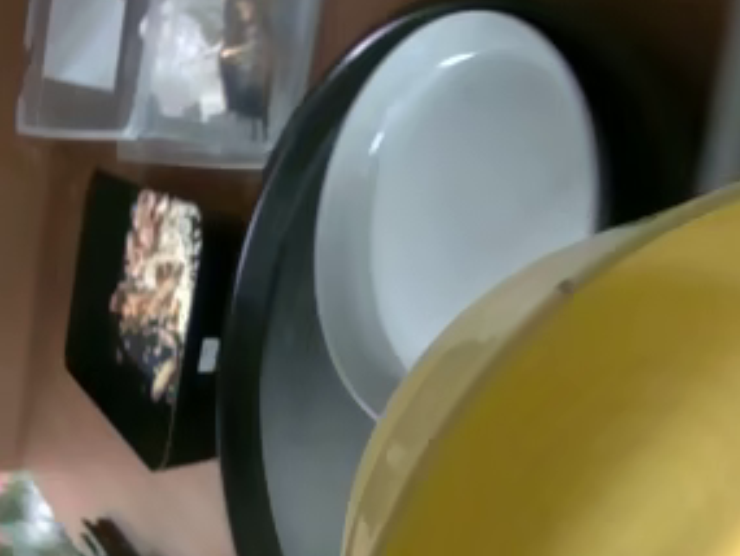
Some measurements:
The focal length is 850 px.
Give me the range from the camera to the point at column 196, row 391. -> 55.3 cm
please estimate depth for the point at column 289, row 128 -> 49.9 cm
Tell me the distance from the viewpoint to the point at column 338, row 528. -> 45.1 cm
Depth of the point at column 58, row 198 from the viewer? -> 99.3 cm
At what distance from the camera does the point at column 281, row 484 appear? -> 50.5 cm
